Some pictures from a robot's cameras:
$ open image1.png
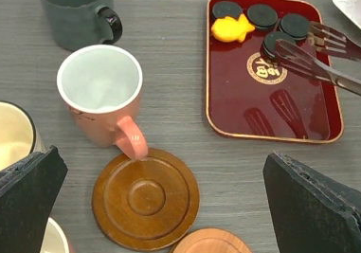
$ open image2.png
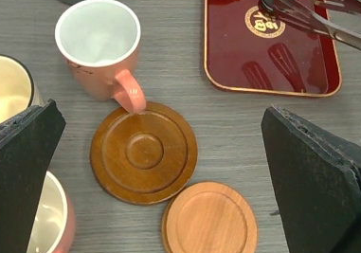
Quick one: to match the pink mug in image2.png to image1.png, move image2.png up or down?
down

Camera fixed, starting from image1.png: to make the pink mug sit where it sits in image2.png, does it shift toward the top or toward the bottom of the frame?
toward the top

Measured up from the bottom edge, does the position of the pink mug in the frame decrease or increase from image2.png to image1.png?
decrease

